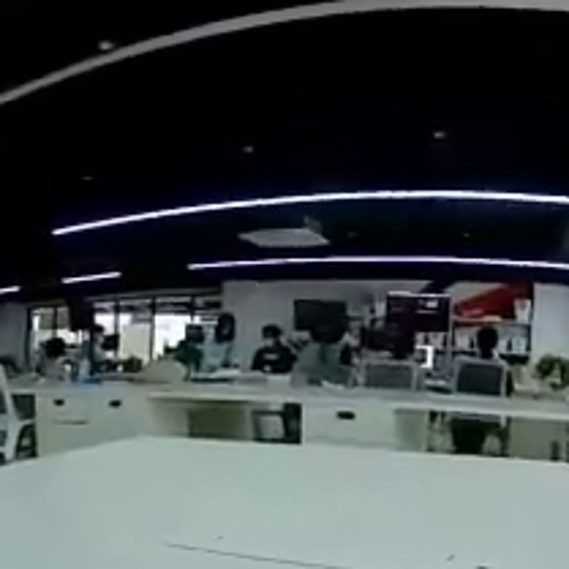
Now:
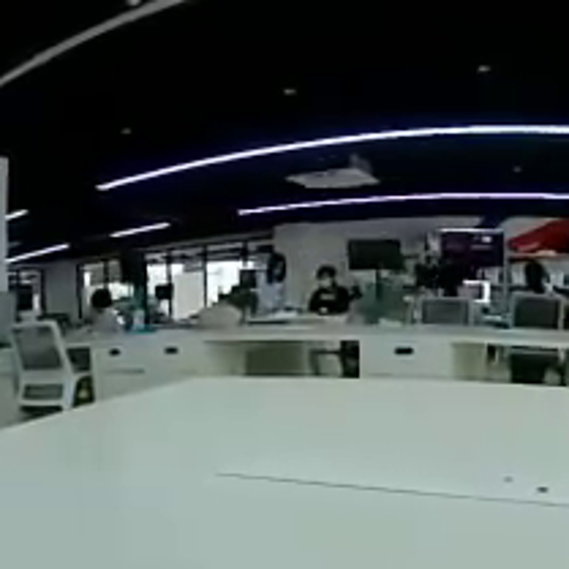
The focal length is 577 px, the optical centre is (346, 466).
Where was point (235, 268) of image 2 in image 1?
[182, 322]
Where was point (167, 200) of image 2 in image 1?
[120, 249]
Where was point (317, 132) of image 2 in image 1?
[271, 190]
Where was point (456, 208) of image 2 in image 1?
[403, 271]
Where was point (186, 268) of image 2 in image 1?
[134, 319]
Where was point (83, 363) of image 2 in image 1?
[27, 410]
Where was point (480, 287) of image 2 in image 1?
[424, 351]
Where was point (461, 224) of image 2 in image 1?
[408, 288]
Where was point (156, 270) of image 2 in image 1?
[104, 319]
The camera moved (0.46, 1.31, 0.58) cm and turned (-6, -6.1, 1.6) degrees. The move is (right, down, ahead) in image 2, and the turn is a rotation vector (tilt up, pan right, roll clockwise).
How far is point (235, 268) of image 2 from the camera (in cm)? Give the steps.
In image 1: (182, 322)
Lens distortion: too large to triangulate
Depth ≈ 492.6 cm
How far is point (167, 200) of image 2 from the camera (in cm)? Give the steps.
In image 1: (120, 249)
Lens distortion: too large to triangulate
Depth ≈ 479.3 cm
